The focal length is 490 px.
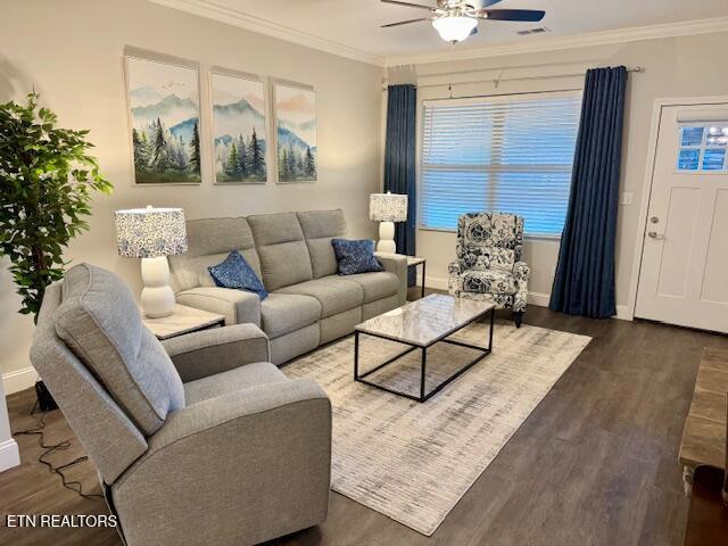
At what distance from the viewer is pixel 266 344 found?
2510 mm

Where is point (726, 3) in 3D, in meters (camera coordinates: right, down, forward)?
(2.67, -1.98, 3.59)

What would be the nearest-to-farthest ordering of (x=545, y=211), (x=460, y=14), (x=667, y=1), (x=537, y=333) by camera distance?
1. (x=460, y=14)
2. (x=667, y=1)
3. (x=537, y=333)
4. (x=545, y=211)

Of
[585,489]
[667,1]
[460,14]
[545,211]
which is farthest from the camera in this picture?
[545,211]

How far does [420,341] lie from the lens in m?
2.99

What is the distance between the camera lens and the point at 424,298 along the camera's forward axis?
4.04 m

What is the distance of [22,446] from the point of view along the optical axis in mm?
2525

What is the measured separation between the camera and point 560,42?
15.4 ft

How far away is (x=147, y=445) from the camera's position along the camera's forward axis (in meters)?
1.53

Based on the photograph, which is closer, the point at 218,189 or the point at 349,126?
the point at 218,189

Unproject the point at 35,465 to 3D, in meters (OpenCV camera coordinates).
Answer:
(-1.60, 0.94, 2.37)

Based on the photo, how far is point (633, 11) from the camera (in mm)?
3832

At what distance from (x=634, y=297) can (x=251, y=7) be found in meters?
4.30

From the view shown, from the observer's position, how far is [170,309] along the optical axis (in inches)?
122

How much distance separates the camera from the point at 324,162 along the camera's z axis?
517cm

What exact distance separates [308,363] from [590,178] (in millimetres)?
3199

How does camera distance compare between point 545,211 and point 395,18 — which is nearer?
point 395,18

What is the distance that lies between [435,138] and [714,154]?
8.94 ft

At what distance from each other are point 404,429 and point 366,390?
521 mm

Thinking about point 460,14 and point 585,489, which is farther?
point 460,14

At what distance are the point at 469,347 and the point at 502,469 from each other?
1.59 meters

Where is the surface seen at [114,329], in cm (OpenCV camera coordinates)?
(-77, 17, 150)

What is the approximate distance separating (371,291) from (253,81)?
2.09 metres
